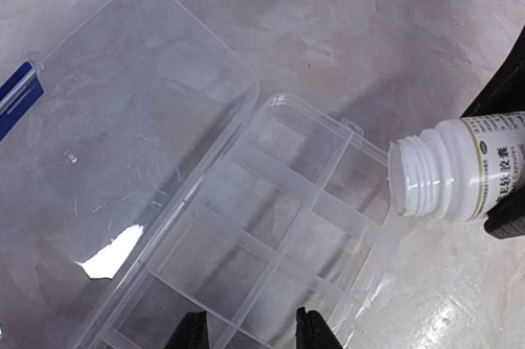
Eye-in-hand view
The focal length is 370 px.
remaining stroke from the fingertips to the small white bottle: 0.02 m
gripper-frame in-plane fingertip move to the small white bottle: Right by 0.06 m, up by 0.04 m
